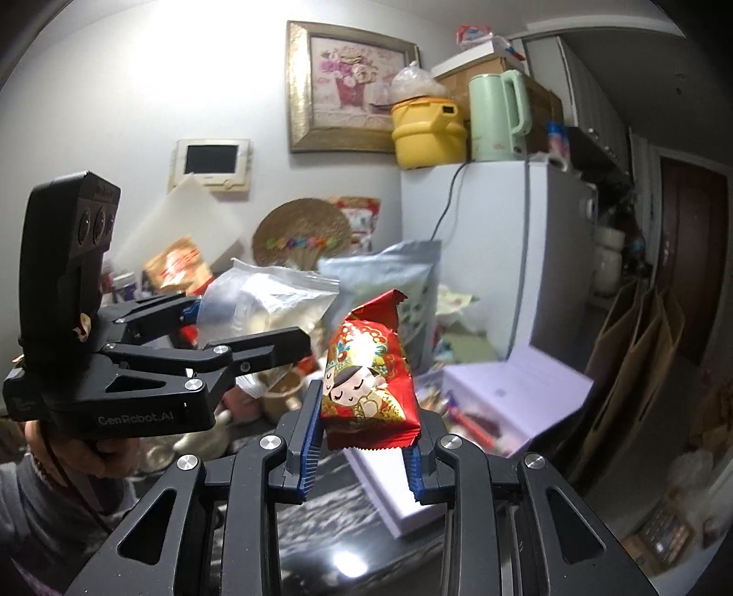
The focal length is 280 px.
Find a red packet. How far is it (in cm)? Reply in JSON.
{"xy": [369, 372], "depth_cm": 9.7}
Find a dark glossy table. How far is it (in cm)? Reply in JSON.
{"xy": [321, 527], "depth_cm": 27.7}
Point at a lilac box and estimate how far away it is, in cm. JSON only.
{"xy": [518, 390], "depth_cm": 44.9}
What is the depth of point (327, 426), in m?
0.094
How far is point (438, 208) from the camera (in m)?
0.725
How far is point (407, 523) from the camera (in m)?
0.251
